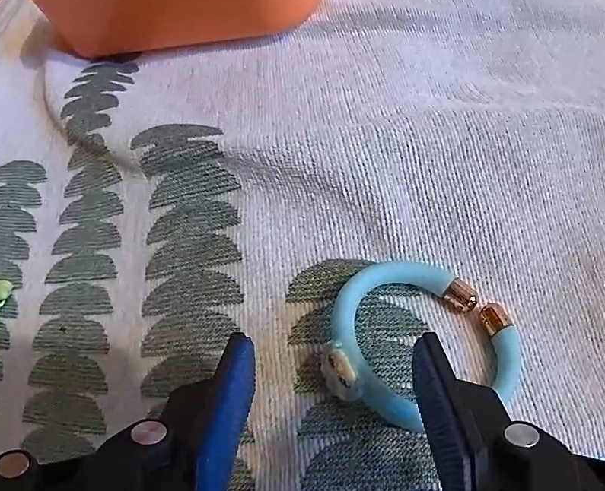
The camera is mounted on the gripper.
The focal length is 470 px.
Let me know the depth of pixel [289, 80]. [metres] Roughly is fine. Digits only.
0.22
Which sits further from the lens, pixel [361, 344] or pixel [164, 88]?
pixel [164, 88]
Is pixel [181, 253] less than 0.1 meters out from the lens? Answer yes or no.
No
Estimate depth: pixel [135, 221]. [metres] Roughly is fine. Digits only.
0.20
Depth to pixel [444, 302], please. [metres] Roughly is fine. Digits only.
0.15
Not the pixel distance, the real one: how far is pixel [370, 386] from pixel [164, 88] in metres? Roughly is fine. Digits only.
0.19
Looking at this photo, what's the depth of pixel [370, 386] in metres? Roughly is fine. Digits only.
0.13
